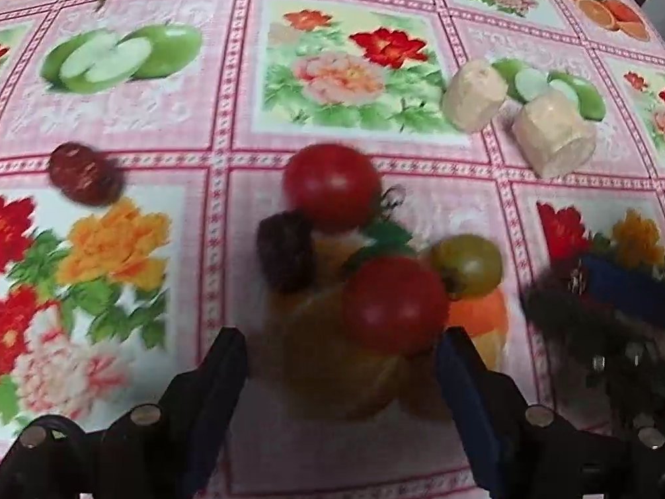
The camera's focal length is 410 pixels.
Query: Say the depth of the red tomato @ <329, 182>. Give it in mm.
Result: The depth is 126 millimetres.
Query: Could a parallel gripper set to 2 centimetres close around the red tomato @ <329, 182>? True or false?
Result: false
